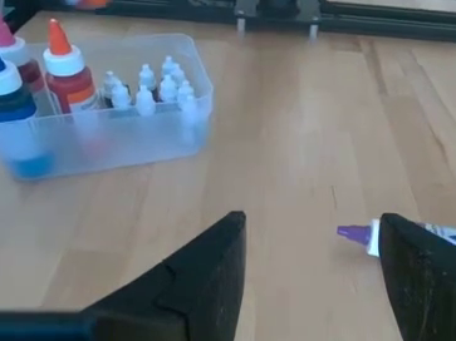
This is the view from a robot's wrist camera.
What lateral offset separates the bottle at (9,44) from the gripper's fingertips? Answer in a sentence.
With respect to the gripper tips, the lateral displacement of the bottle at (9,44) is 0.212 meters to the left.

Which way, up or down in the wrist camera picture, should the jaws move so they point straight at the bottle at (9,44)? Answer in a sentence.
Aiming the end effector at the bottle at (9,44) requires, in the camera image, a move up.

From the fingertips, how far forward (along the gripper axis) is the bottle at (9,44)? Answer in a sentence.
Measured along the approach axis, the fingertips are short of the bottle at (9,44) by 0.223 meters.

